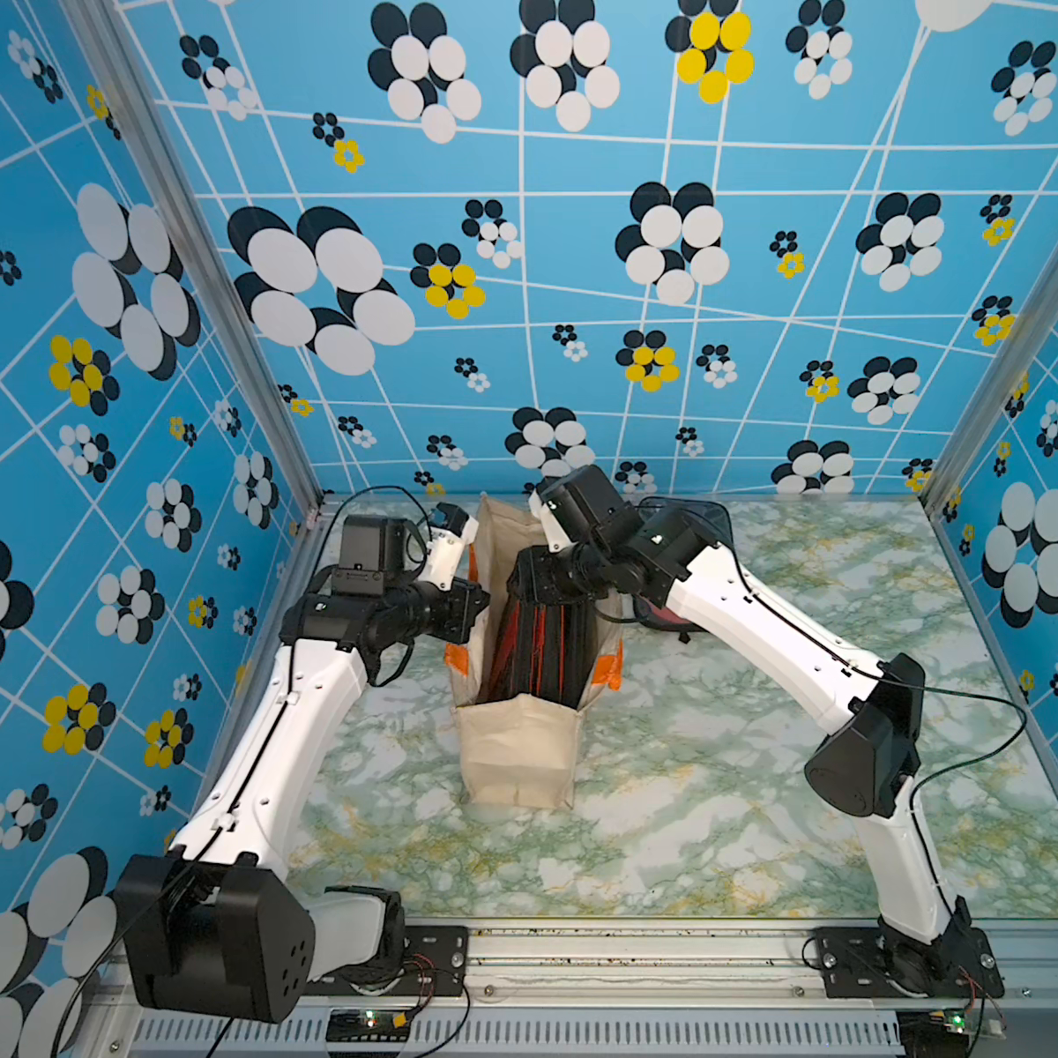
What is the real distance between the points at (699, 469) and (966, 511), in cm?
49.6
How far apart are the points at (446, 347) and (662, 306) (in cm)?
34.4
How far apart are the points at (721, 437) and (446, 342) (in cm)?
50.4
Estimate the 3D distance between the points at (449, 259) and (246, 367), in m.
0.37
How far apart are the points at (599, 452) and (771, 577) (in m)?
0.38
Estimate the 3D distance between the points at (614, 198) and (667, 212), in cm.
7.5
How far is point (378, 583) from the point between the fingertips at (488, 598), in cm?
21.5
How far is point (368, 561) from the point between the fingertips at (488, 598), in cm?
22.3
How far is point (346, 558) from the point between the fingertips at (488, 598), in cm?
23.0
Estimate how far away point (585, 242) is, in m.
0.91
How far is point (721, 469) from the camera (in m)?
1.23
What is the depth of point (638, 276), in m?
0.94
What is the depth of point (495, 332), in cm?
100.9
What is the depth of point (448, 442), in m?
1.18
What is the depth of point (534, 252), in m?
0.92
